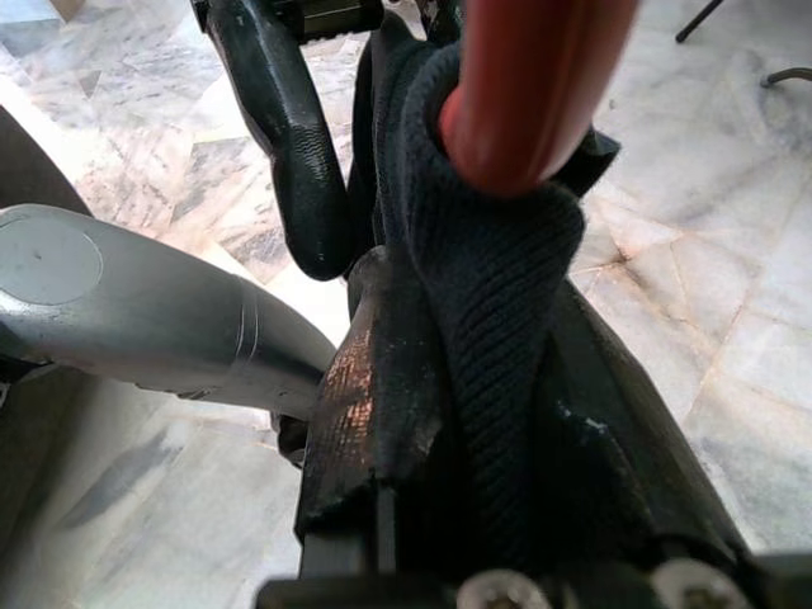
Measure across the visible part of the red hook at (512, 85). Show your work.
Real size ≈ 2.4 cm
Edge pixels: (460, 74), (596, 105)
Size in the image = √((596 − 460)² + (105 − 74)²) = 139 px
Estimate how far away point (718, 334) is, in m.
0.879
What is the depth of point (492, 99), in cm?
8.1
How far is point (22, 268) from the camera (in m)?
0.267
